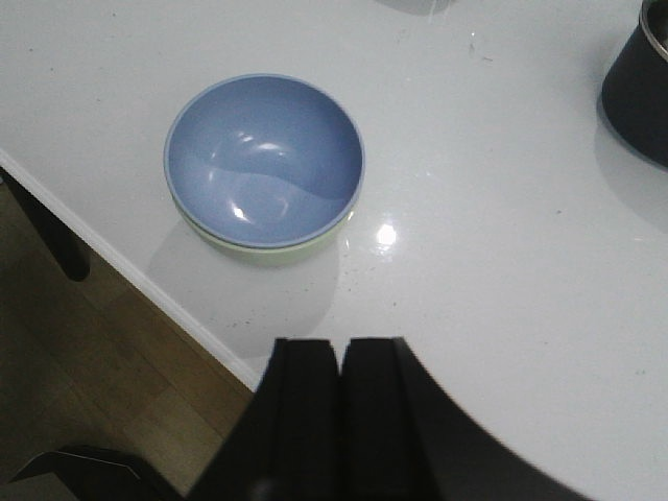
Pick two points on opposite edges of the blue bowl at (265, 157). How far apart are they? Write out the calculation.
Real span ≈ 13.3 cm
Opposite edges: (165, 162), (362, 162)
Apparent span = 362 - 165 = 197 px
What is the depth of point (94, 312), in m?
1.16
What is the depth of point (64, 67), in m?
0.48
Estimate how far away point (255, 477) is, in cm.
7.3
